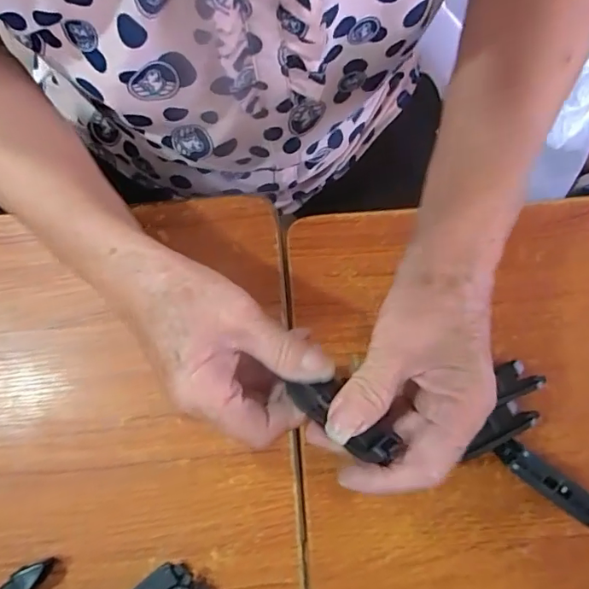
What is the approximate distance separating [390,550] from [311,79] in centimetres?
29.8

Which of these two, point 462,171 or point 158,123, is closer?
point 462,171

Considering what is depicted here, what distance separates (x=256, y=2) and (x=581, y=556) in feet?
1.248

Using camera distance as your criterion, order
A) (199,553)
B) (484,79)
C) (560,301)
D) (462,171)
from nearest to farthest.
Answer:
(462,171) → (484,79) → (199,553) → (560,301)

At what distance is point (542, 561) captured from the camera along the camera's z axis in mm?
304

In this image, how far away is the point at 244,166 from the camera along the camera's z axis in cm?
38.3

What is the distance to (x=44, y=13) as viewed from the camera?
24.7 centimetres

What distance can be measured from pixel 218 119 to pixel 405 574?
32.0cm

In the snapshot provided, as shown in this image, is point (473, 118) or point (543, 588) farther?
point (543, 588)

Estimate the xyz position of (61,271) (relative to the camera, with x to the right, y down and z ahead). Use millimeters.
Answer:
(-165, -17, 349)

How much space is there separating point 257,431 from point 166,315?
0.237 ft

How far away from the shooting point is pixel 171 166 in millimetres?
408

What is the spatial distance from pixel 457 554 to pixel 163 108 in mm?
340

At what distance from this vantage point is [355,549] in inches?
11.99

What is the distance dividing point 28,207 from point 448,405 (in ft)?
0.808

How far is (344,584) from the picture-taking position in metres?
0.300

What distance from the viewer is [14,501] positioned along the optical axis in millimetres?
317

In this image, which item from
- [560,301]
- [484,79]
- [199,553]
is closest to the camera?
[484,79]

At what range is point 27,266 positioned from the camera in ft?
1.149

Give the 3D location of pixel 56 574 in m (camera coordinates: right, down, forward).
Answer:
(-0.150, 0.177, 0.306)

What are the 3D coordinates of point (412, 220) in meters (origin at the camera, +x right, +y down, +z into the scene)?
(0.085, -0.053, 0.343)

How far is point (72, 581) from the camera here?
11.94 inches

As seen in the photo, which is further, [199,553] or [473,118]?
[199,553]
